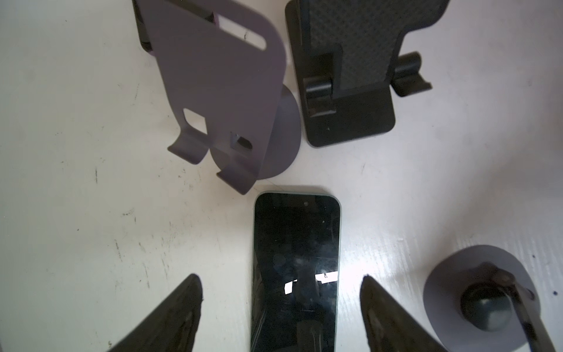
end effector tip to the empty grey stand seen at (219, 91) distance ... 89 millimeters
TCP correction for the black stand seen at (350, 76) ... right 40 millimeters; up 84 millimeters
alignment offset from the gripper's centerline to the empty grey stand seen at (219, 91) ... left 27 millimeters; up 80 millimeters
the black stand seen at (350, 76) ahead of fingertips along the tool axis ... 61 millimeters
